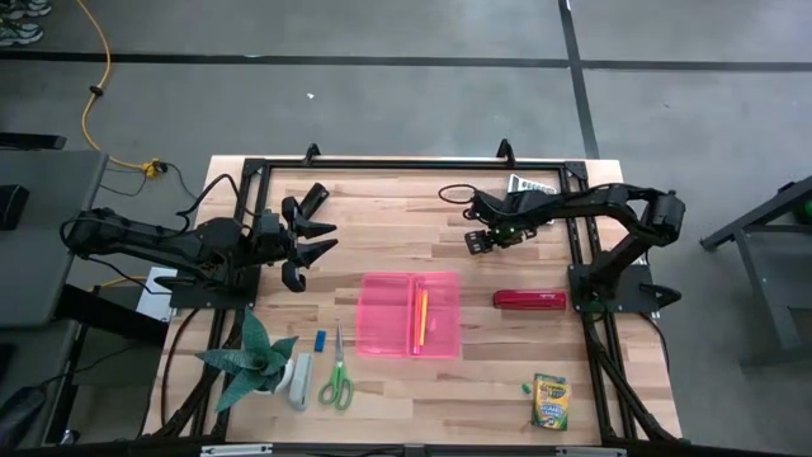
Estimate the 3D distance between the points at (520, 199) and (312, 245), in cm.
43.5
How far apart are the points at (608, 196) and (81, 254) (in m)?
0.996
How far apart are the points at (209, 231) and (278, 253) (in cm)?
12.4
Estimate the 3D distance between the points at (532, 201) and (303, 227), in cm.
46.2
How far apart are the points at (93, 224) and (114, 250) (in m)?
0.063
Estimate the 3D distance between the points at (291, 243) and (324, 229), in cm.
6.8
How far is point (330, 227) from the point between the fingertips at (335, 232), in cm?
1.6
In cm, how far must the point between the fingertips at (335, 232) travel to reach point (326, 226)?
2.1
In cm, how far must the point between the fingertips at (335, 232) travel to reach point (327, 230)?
2.2
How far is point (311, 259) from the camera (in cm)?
77.9
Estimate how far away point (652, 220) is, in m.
0.684
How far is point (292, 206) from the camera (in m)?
0.793
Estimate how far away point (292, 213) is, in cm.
81.6
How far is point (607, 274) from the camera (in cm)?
88.8
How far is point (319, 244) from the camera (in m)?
0.759
